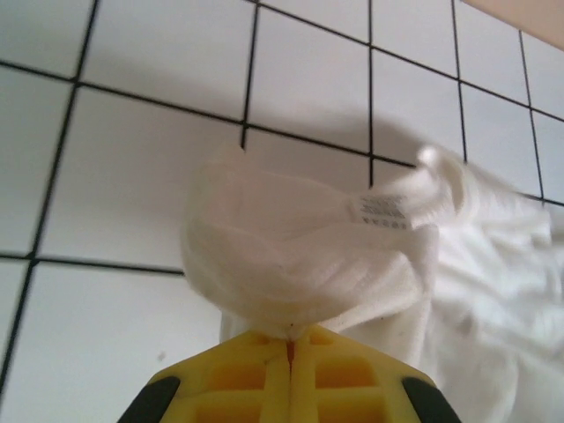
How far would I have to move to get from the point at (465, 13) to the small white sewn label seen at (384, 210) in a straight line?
25.4 cm
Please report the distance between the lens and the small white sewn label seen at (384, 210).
Estimated at 24.4 cm.
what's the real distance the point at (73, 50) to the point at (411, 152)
24.4 cm
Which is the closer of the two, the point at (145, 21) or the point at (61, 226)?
The point at (61, 226) is nearer the lens.
